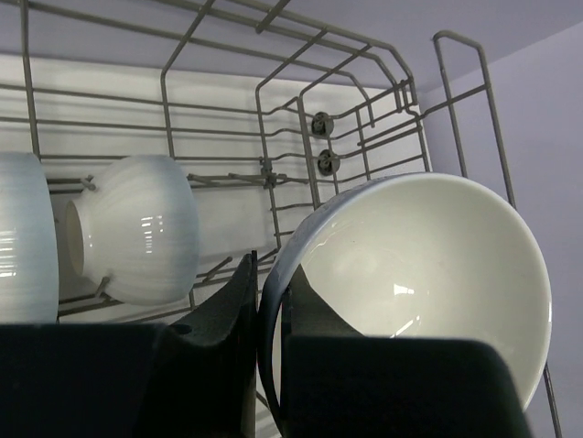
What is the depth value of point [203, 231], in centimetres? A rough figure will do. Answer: The depth is 37 cm.
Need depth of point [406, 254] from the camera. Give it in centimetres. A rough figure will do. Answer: The depth is 18 cm.
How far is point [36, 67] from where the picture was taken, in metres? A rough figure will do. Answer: It's roughly 0.30 m from the lens.
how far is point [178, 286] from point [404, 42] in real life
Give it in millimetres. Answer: 385 mm
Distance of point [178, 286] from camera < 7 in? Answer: No.
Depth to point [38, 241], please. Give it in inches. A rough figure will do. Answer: 7 in from the camera.
